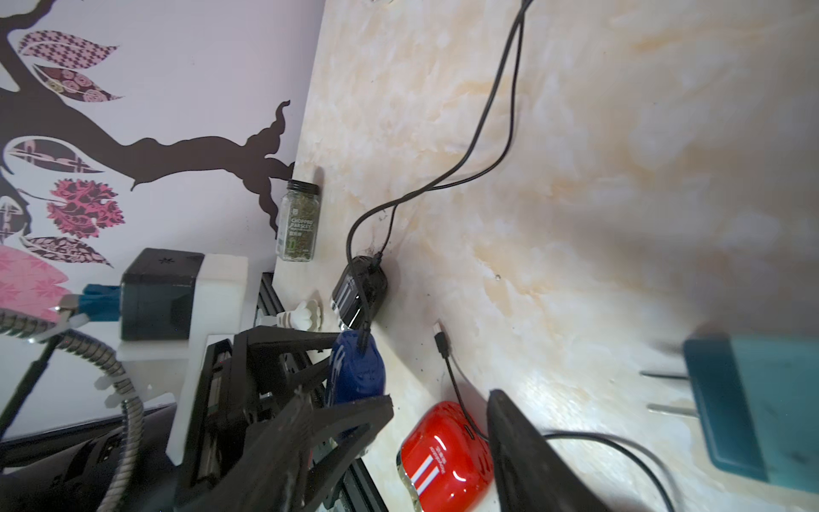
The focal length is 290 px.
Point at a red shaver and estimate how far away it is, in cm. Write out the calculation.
Position in the image: (439, 455)
Endpoints: (413, 486), (479, 437)
Size in the image = sqrt((479 - 413)^2 + (486 - 437)^2) = 82 px
Actual size: about 5.4 cm
Distance from the camera = focal length * actual size / size in the image = 290 * 5.4 / 82 = 19.1 cm
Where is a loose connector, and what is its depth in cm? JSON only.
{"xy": [441, 337], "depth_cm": 22.3}
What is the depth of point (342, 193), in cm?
37.0
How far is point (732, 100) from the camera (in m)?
0.12
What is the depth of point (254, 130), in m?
0.52
